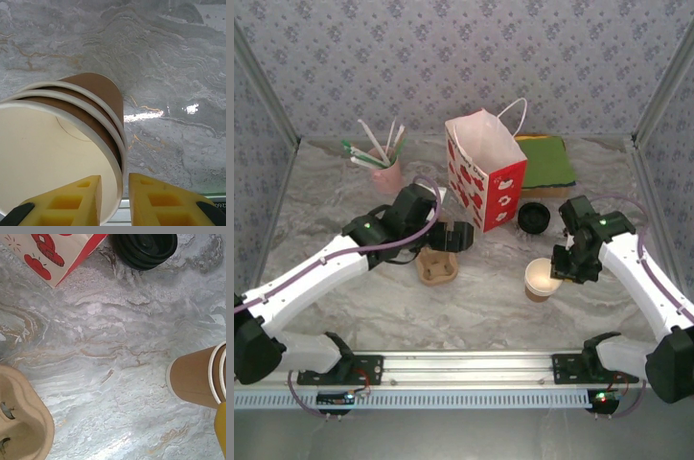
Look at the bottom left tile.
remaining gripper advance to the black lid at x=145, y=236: 307 mm
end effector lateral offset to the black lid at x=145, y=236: Right by 76 mm
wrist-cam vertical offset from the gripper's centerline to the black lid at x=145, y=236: Up by 40 mm
